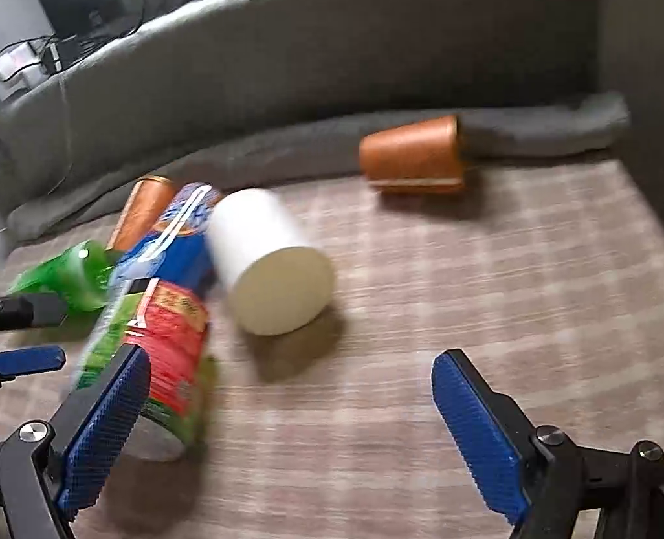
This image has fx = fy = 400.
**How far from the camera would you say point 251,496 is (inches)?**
~7.8 in

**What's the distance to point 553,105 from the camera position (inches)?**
~12.7 in

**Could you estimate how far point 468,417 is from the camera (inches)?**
~3.7 in

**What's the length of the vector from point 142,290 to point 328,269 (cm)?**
~11.7 cm

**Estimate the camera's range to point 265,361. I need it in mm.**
~265 mm

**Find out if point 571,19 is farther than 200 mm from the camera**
yes

